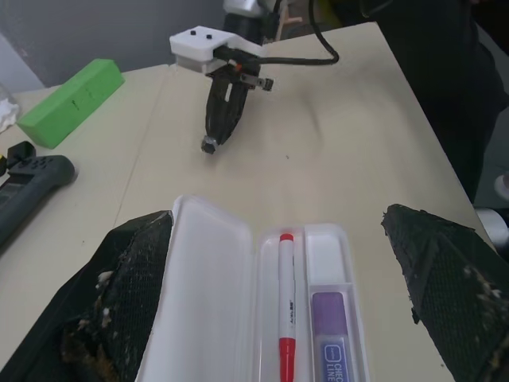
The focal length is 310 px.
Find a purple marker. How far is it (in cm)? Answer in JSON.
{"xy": [332, 364], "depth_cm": 22.6}
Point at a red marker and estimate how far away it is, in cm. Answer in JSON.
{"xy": [287, 276], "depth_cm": 28.0}
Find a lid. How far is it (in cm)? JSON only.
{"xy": [200, 341], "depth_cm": 22.5}
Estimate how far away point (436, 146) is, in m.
0.340
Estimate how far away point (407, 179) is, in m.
0.322
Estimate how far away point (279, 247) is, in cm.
30.1
